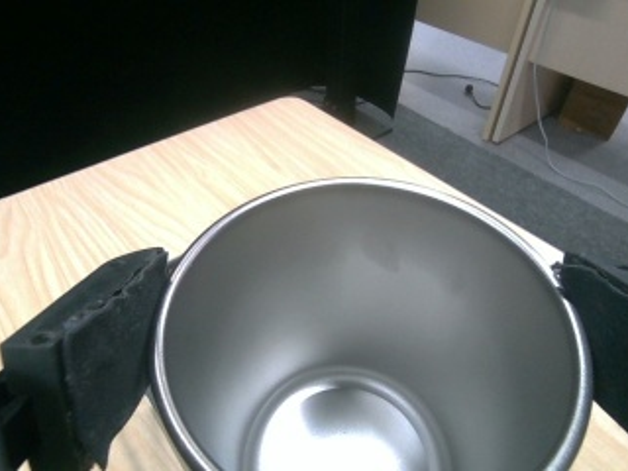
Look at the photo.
| closer to camera (the steel cup located at (x=366, y=324) vs the surface at (x=479, y=263)) | The surface at (x=479, y=263). |
| the surface at (x=601, y=106) distance from lens | 62.9 inches. |
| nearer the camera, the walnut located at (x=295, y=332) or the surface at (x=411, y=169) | No walnut in this image. |
| more distant: the surface at (x=546, y=210) or the surface at (x=589, y=99) | The surface at (x=589, y=99). |
